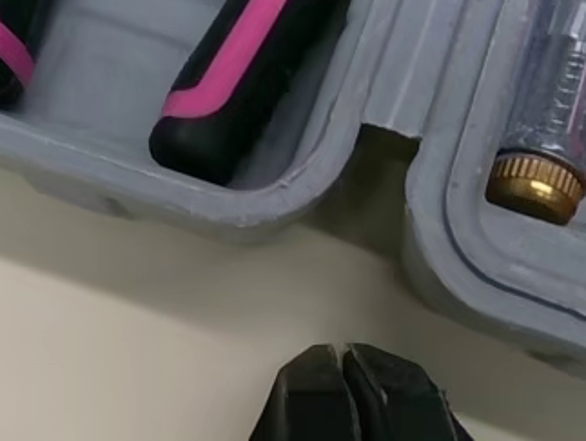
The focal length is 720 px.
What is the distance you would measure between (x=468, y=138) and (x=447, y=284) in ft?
0.063

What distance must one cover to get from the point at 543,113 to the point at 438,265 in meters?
0.029

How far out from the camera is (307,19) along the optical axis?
10.1 cm

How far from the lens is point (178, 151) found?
95 mm

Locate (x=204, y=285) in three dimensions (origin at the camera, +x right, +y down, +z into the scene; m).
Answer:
(-0.013, 0.010, 0.107)

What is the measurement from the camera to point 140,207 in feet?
0.303

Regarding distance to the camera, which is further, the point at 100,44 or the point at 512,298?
the point at 100,44

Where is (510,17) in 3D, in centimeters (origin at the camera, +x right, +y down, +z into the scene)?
(2.9, -2.7, 9.8)

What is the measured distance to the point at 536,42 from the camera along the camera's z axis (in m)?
0.104

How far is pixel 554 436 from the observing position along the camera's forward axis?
103 mm

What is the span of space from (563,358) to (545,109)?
3.4cm

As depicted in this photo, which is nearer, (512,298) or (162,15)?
(512,298)

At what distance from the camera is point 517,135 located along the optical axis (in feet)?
0.324

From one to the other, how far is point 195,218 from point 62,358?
33 millimetres

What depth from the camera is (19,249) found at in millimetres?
108

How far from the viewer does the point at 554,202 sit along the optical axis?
0.312ft
